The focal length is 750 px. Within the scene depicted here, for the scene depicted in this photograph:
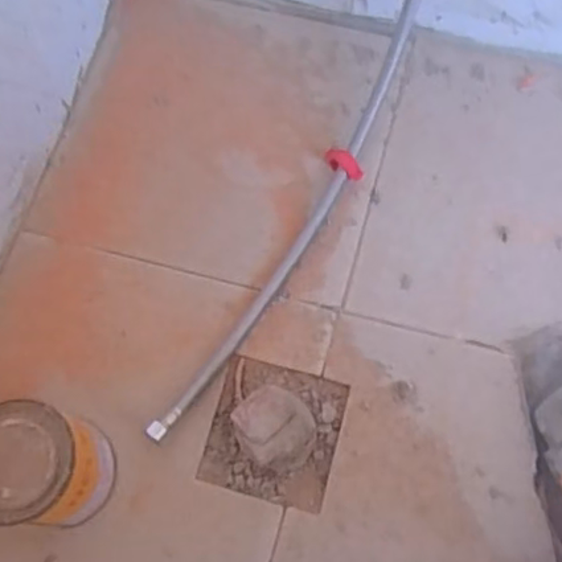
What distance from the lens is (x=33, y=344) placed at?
62.3 centimetres

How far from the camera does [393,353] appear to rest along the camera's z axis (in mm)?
619

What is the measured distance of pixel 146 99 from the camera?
2.362 feet

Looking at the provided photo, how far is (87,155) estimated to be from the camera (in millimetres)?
702

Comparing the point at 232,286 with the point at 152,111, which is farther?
the point at 152,111

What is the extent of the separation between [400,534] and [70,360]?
0.296 meters

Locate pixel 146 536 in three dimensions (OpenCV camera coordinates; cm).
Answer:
(-10.4, 19.8, 59.0)

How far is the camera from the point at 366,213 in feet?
2.187

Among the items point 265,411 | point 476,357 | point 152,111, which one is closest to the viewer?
point 265,411

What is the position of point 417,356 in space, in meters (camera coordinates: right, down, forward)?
(0.114, 0.063, 0.617)

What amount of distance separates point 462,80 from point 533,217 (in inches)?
6.13

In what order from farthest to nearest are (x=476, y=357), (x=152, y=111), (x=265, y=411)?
(x=152, y=111) → (x=476, y=357) → (x=265, y=411)

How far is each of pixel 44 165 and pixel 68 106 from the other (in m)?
0.064

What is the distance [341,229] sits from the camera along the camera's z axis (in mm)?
665

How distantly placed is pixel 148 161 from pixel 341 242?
0.641 feet

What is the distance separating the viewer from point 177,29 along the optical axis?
2.437 ft

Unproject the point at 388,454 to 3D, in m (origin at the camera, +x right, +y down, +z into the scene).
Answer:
(0.085, 0.138, 0.593)

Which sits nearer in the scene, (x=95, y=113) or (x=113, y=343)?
(x=113, y=343)

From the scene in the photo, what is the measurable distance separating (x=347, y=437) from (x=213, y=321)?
14.8 cm

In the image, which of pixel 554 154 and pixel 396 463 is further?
pixel 554 154

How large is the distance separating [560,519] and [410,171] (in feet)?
1.050

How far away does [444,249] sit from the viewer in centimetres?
64.8

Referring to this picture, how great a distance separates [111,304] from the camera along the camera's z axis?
0.641 m
